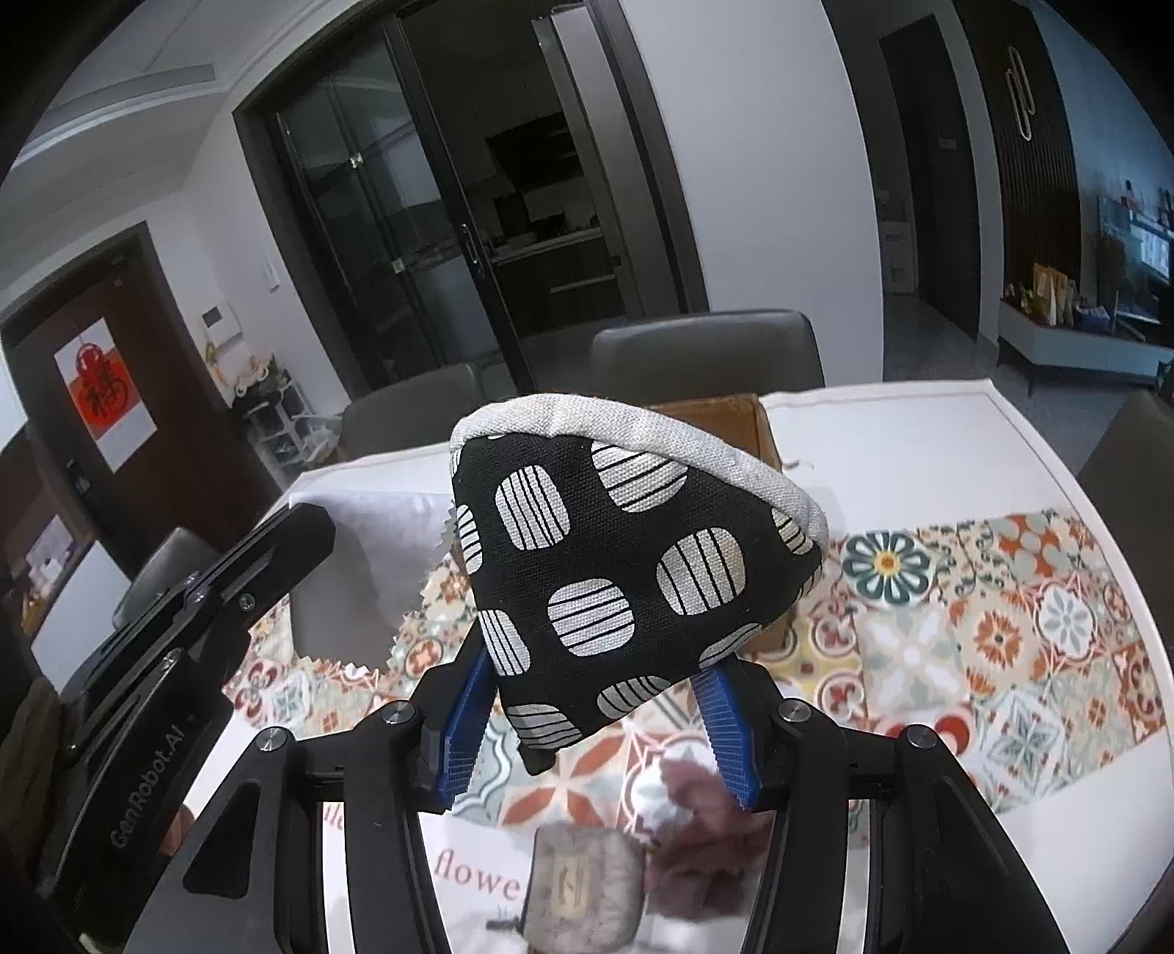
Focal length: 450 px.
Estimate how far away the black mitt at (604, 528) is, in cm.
9.5
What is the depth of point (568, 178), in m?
2.864
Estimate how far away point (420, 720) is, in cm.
7.5
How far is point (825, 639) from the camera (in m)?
0.322
